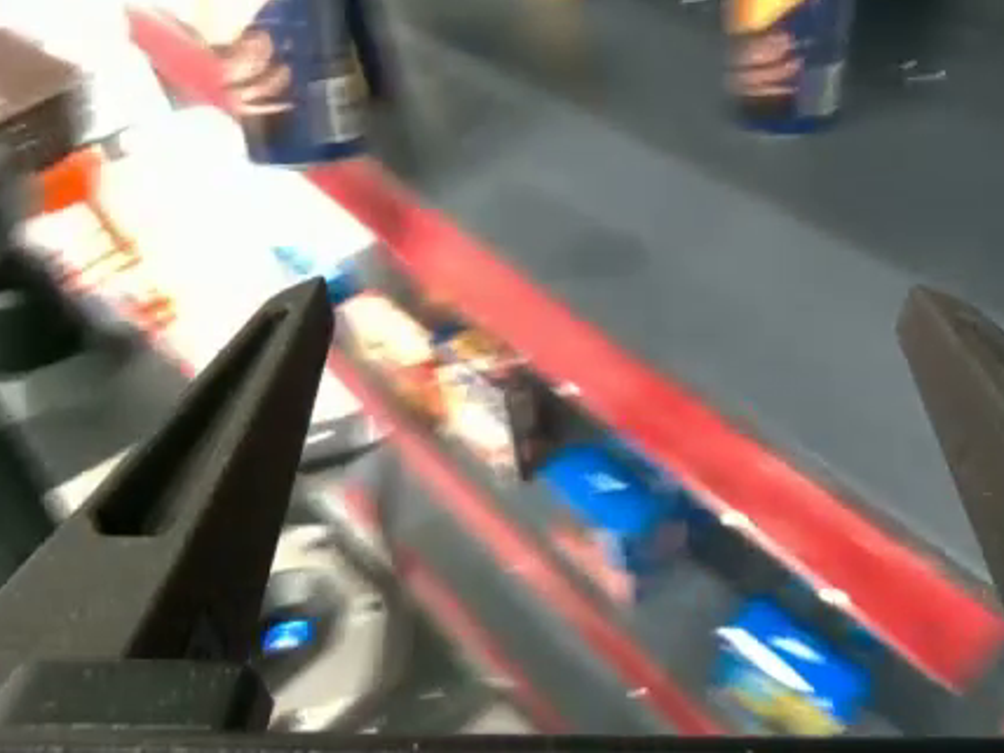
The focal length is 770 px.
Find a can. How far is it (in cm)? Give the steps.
Location: (285, 59)
Edge pixels: (217, 50), (346, 25)
Size in the image = √((346 − 217)² + (50 − 25)²) = 131 px
Physical size ≈ 6.7 cm
Distance = focal length × physical size ÷ size in the image = 770 × 6.7 ÷ 131 = 39.4 cm
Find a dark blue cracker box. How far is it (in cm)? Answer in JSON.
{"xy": [787, 683], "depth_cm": 59.9}
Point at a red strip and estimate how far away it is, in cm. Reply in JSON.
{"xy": [937, 625], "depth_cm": 30.6}
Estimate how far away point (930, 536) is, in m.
0.30
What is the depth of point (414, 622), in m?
0.45
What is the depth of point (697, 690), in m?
0.70
